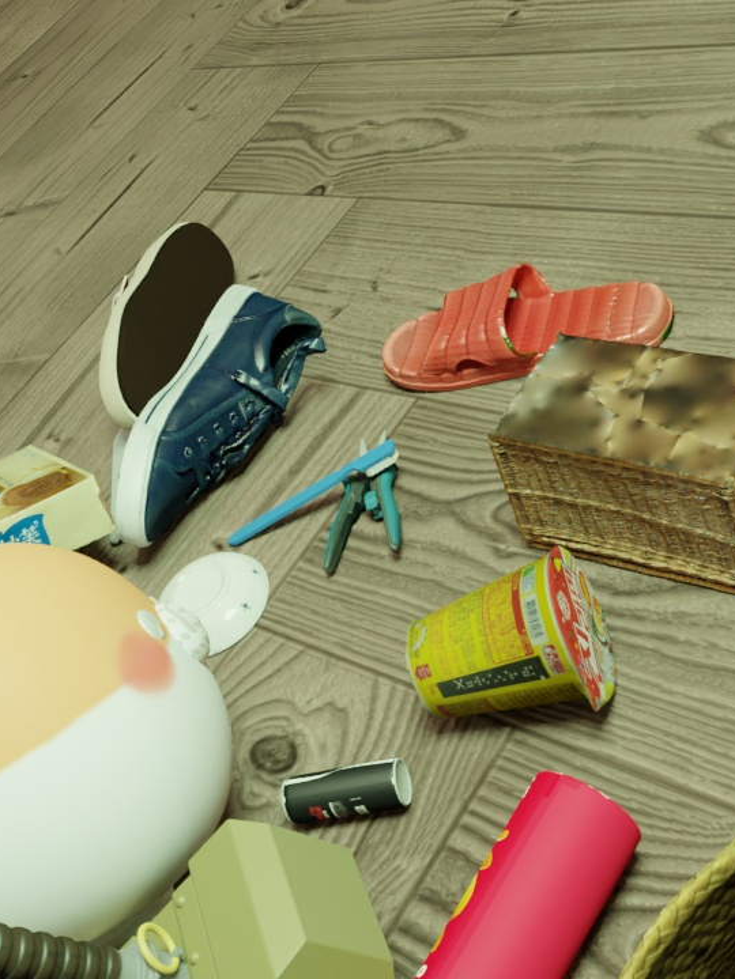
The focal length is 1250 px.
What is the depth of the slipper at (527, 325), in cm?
104.0
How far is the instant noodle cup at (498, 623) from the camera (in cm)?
80.4
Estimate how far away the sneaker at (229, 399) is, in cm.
109.8
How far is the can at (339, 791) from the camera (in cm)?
81.3
